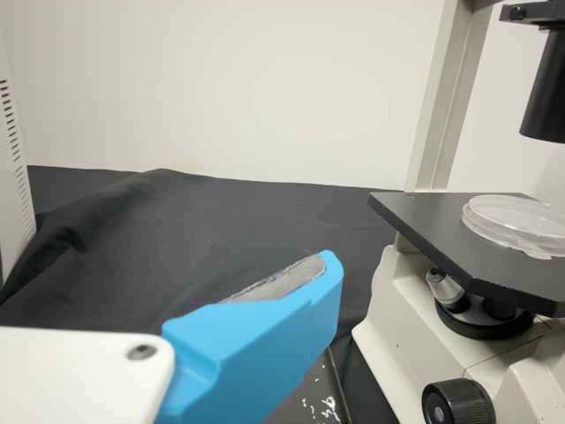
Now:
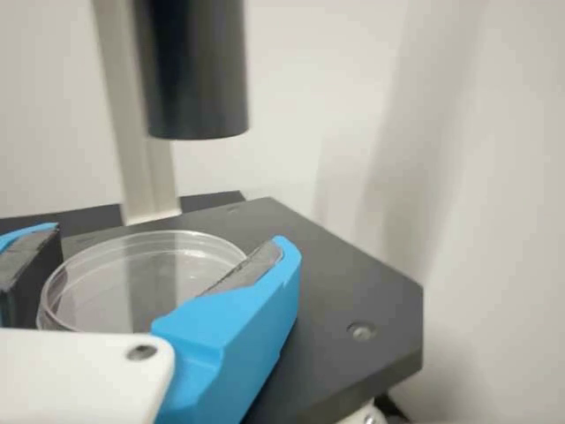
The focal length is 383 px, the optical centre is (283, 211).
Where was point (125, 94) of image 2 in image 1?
[437, 142]
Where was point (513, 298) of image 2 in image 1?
out of view
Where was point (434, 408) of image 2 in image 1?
out of view
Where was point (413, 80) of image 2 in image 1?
out of view
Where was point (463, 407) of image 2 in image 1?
out of view
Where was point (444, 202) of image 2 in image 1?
out of view
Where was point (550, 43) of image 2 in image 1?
out of view
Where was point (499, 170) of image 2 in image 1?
out of view
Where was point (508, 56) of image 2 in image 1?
out of view
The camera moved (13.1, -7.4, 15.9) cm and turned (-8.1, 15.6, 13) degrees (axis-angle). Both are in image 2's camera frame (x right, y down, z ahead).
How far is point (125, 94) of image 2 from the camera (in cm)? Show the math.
Same point in image 1: (437, 142)
Lens distortion: small
Without the rotation = (437, 142) rotated by (8.1, -15.6, -13) degrees = (305, 70)
Disparity in x = 305 - 125 = 180 px
Pixels from centre = 305 - 283 = 22 px
Depth = (focal length · move right - pixels from centre · move ahead) / disparity = (383 · 13.1 - 22 · 15.9) / 180 = (5017.3 - 349.8) / 180 = 4667.5 / 180 = 25.9 cm
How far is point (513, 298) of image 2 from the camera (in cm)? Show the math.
Same point in image 1: out of view, so can't triangulate
Depth ≈ 30.8 cm
